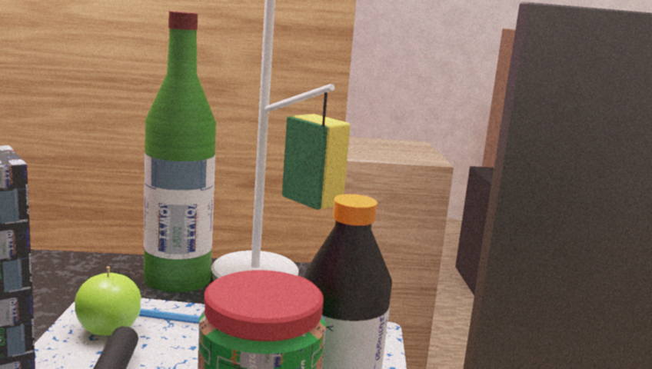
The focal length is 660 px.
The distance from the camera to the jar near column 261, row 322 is 378 millimeters.
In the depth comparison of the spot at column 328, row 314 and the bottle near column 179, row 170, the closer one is the spot at column 328, row 314.
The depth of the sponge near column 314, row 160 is 684 millimeters.
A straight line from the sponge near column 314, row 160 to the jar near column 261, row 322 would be 325 millimeters long.
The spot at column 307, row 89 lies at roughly 964 millimeters from the camera.
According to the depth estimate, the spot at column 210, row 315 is 394 millimeters from the camera.
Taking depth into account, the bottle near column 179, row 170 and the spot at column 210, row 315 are 326 millimeters apart.
